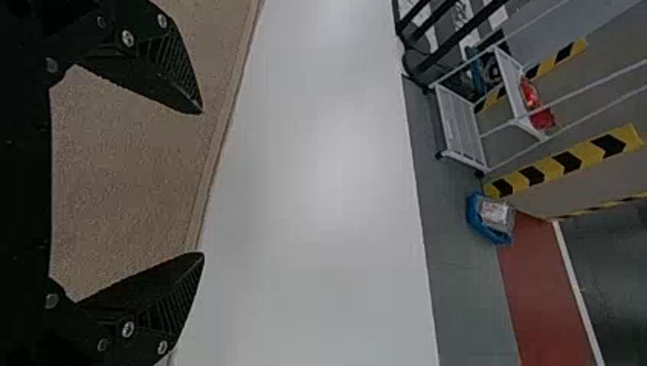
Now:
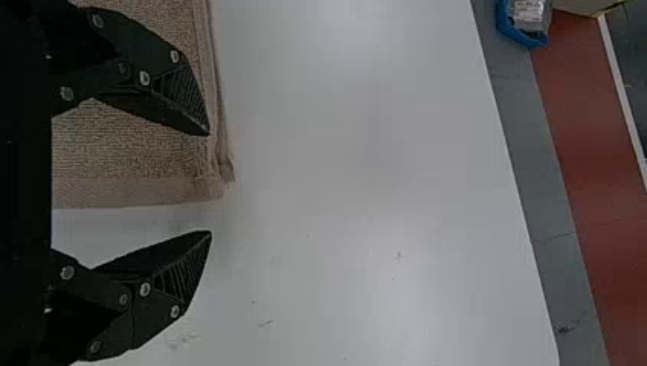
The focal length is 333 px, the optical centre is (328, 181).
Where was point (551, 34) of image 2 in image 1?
[514, 234]
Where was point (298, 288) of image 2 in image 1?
out of view
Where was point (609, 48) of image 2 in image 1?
[564, 251]
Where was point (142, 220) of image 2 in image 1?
out of view
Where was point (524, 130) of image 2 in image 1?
[488, 325]
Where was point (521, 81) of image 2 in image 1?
[486, 273]
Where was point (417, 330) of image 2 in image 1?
out of view
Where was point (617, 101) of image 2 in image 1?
[574, 304]
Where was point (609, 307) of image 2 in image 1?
out of view
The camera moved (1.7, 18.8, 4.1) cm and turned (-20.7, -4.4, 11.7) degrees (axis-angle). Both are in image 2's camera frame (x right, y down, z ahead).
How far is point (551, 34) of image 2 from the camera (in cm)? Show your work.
Same point in image 1: (514, 234)
Lens distortion: small
Without the rotation = (514, 234) rotated by (20.7, 4.4, -11.7) degrees = (550, 67)
Parallax in y = 67 - 34 = 33 px
Pixels from centre = 67 - 181 = -114 px
Depth = (focal length · move down - pixels from centre · move ahead) / parallax = (333 · 18.8 - (-114) · 4.1) / 33 = (6260.4 - (-467.4)) / 33 = 6727.8 / 33 = 203.9 cm
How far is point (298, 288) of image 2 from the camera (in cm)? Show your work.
Same point in image 1: out of view, so can't triangulate
Depth ≈ 22.4 cm
